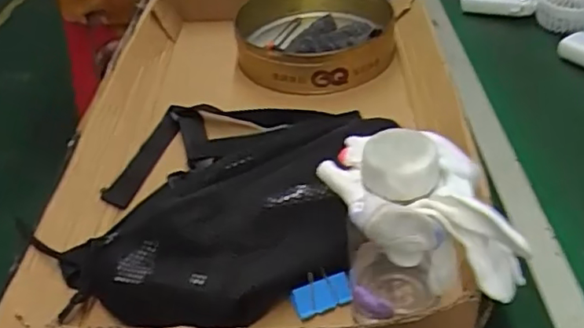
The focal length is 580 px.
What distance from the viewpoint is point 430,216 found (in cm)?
31.4

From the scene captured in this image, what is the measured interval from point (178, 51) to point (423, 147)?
1.629 feet

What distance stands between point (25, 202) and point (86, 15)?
584mm

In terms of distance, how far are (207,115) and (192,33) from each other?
20.2 cm

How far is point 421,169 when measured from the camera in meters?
0.316

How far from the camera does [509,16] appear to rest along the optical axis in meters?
0.753

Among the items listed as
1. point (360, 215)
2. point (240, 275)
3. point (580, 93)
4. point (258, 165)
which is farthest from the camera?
point (580, 93)

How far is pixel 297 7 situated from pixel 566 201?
0.400 meters

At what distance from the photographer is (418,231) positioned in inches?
12.27

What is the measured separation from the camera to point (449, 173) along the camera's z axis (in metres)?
0.332

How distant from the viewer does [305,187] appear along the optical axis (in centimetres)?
43.7

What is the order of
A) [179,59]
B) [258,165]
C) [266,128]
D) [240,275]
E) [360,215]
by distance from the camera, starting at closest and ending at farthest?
[360,215] < [240,275] < [258,165] < [266,128] < [179,59]

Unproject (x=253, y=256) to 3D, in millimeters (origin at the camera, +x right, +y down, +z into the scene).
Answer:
(-26, 64, 408)

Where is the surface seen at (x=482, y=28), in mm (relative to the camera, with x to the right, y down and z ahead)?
(263, -186, 778)

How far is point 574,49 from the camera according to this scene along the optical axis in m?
0.650

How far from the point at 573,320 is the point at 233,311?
9.35 inches

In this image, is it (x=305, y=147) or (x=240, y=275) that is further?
(x=305, y=147)

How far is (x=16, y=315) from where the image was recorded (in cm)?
41.1

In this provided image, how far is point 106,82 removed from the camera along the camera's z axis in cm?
69.5

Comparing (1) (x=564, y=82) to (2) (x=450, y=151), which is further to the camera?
(1) (x=564, y=82)

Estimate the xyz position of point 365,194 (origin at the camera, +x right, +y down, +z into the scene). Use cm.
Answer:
(4.3, 1.7, 33.4)

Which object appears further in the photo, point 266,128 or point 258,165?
point 266,128

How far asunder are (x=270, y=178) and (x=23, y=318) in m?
0.193
